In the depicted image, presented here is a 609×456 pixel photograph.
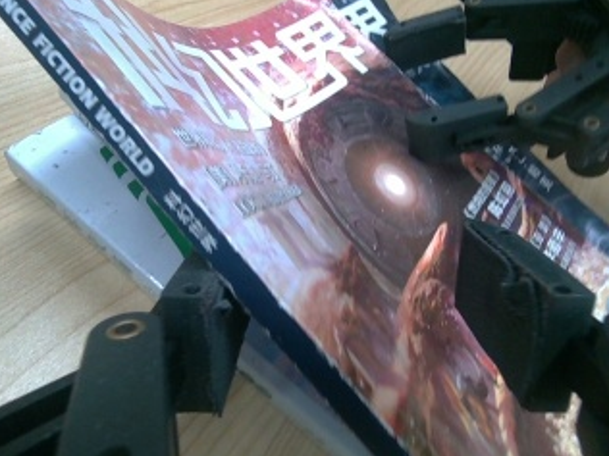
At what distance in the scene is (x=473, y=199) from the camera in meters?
0.192

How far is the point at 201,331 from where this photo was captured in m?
0.072

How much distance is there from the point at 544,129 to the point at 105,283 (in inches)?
6.89

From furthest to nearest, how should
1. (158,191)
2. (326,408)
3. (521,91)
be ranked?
(521,91) → (326,408) → (158,191)

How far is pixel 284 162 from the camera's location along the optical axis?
0.501 feet

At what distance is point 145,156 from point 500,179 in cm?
17.5

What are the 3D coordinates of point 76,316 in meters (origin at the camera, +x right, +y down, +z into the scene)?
(-0.074, 0.029, 0.137)

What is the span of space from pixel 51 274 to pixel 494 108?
6.87 inches

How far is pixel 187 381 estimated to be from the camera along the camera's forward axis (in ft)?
0.243

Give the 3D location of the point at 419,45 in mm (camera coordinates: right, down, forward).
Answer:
(58, -92, 208)

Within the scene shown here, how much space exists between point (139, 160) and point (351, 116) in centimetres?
11.1

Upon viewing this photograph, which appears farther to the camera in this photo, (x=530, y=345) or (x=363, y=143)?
(x=363, y=143)

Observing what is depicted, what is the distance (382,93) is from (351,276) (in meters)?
0.104

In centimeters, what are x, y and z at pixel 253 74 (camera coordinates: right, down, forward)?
(-2.1, -6.3, 17.1)

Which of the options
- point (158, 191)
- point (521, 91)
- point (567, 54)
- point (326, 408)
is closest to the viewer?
point (158, 191)

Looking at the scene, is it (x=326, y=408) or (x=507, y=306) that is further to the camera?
(x=326, y=408)

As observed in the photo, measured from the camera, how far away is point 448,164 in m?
0.195

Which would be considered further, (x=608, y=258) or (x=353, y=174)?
(x=608, y=258)

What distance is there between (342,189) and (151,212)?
70 mm

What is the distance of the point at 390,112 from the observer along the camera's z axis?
0.645 ft

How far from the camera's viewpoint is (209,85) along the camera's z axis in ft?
0.488

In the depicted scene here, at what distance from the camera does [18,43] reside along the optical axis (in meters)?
0.176

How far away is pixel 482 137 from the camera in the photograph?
0.566 feet
